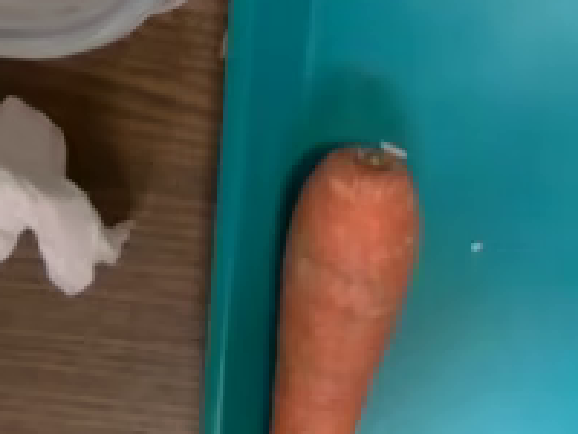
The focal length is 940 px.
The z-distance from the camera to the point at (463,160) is 230 millimetres.
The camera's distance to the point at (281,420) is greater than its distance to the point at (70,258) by 35 millimetres.
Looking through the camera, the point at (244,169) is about 228 millimetres away.
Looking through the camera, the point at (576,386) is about 244 millimetres away.
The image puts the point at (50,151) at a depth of 222 millimetres.
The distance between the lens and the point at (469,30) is 221 millimetres.
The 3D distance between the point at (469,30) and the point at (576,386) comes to 98 millimetres.
